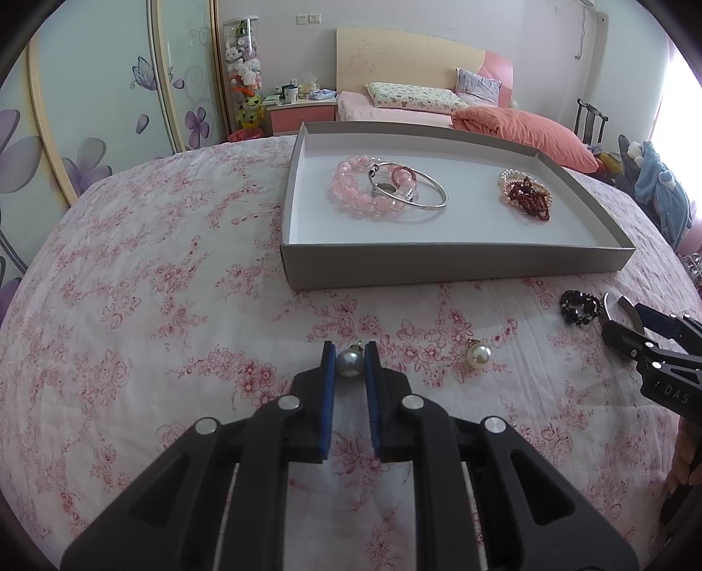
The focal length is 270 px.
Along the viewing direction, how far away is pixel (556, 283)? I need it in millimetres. 163 mm
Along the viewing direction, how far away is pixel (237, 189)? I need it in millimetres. 226 mm
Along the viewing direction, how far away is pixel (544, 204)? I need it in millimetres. 215 mm
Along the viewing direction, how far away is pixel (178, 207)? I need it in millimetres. 212 mm
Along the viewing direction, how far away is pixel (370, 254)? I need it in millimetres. 133 mm
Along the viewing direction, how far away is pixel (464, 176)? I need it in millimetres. 252 mm
